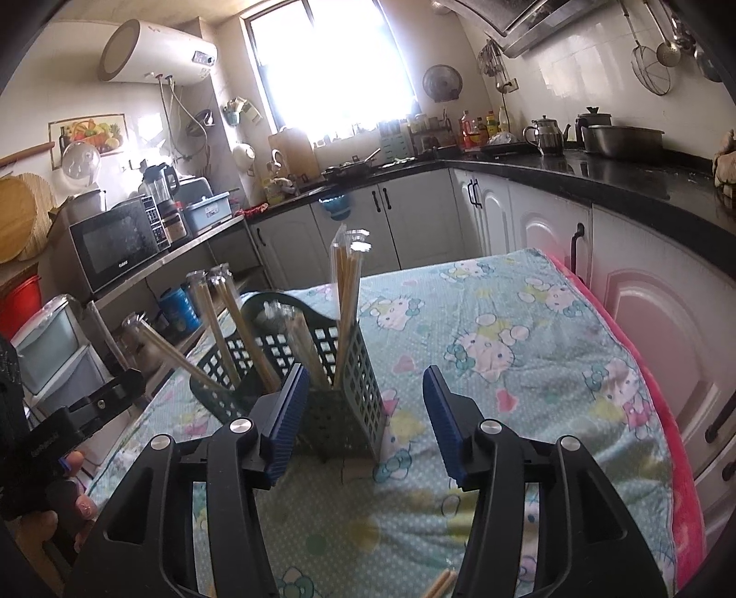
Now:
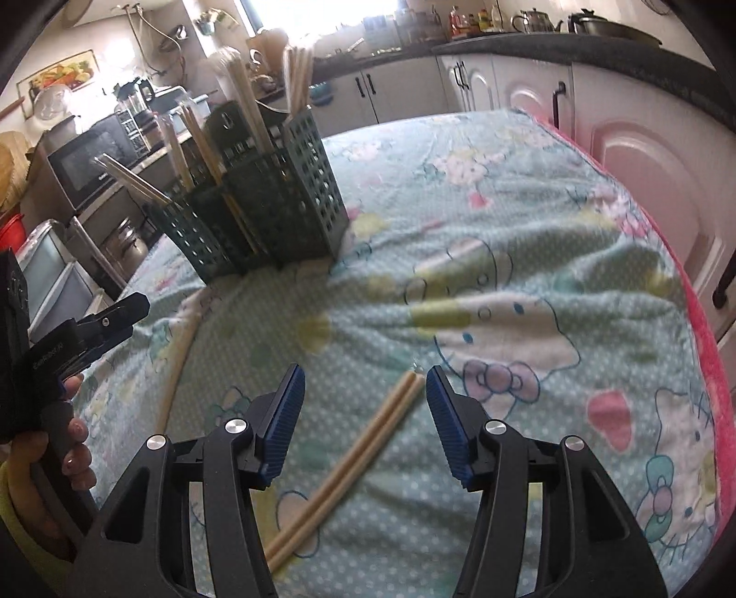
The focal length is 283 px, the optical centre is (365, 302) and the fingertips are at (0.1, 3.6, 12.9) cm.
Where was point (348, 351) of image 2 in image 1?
[395, 551]
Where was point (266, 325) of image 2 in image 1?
[318, 518]
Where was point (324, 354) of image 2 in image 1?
[375, 552]
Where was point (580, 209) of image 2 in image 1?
[594, 400]
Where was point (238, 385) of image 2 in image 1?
[298, 566]
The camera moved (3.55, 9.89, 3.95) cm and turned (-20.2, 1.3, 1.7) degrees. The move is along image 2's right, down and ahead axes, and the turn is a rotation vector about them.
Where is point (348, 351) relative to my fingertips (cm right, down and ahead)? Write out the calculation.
In image 1: (395, 551)
Lens distortion: too large to triangulate
Depth by eye ≈ 17.4 cm
Right of the camera = (x − centre x) × depth ÷ focal length = (348 − 365) × 17.4 ÷ 283 = -1.0 cm
Down from the camera = (y − centre y) × depth ÷ focal length = (351 − 302) × 17.4 ÷ 283 = 3.0 cm
Offset = (right, down, depth) − fingertips = (-1.0, 3.0, 17.4) − (0.1, 3.6, 12.9) = (-1.1, -0.6, 4.5) cm
Between the fingers? no
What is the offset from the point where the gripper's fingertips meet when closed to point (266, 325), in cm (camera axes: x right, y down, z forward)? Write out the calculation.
In image 1: (318, 518)
Lens distortion: too large to triangulate
Depth by eye ≈ 21.1 cm
Right of the camera ≈ -7.7 cm
Down from the camera ≈ 1.8 cm
Offset = (right, down, depth) − fingertips = (-7.7, 1.8, 21.1) − (0.1, 3.6, 12.9) = (-7.8, -1.8, 8.2) cm
Between the fingers? no
